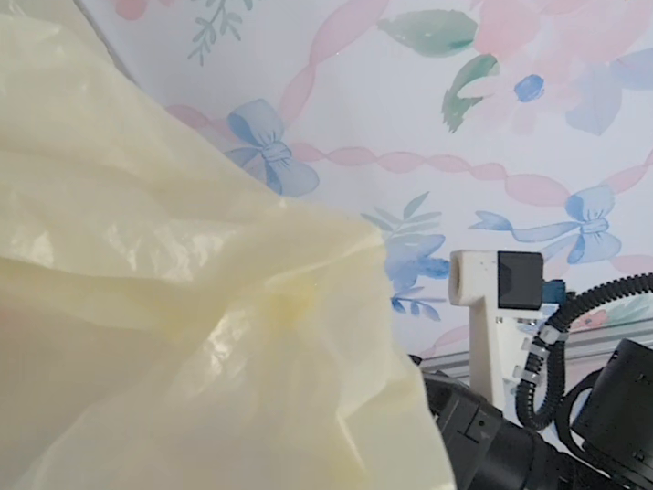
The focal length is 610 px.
Input: distance camera point (615,143)
Output: 71.9 cm.
Input: Distance of point (642,205) from the lens?
Output: 80.0 cm.
Input: Camera-to-point (224,24) range?
Output: 54.3 cm.
Input: Point (463,138): more than 40 cm from the lens or not? True or false?
Output: True.
Input: i need the depth for point (405,280)
Output: 87.4 cm.
